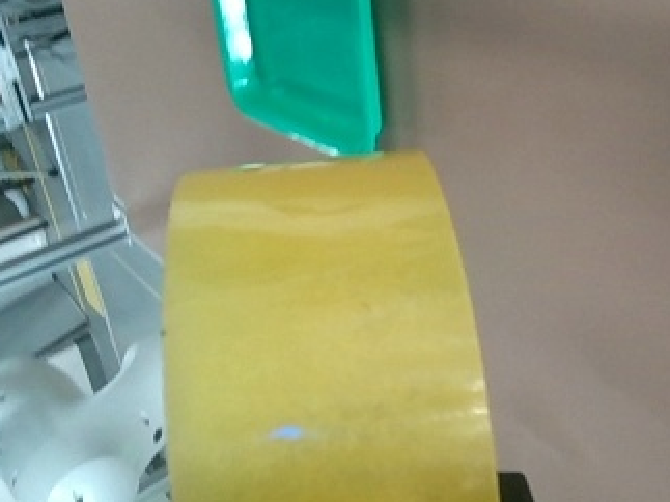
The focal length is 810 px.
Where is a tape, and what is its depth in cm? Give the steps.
Location: (324, 447)
Opposite edges: (169, 454), (488, 411)
Span in pixels = √((488 − 169)² + (454 − 411)²) = 322 px
True span ≈ 5.1 cm
Depth = focal length × true span ÷ span in pixels = 810 × 5.1 ÷ 322 = 12.8 cm
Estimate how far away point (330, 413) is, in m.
0.127
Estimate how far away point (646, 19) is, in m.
0.515
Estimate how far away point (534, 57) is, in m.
0.599
